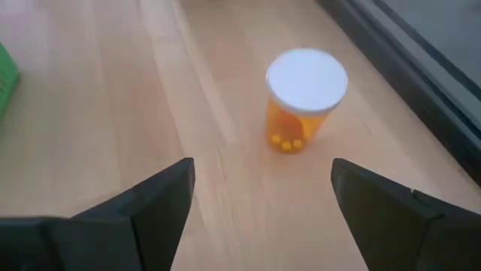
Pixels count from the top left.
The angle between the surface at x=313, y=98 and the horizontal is 3 deg.
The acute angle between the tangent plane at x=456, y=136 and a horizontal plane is 74 deg.
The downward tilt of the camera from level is 62 deg.
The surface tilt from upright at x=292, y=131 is 6 deg.
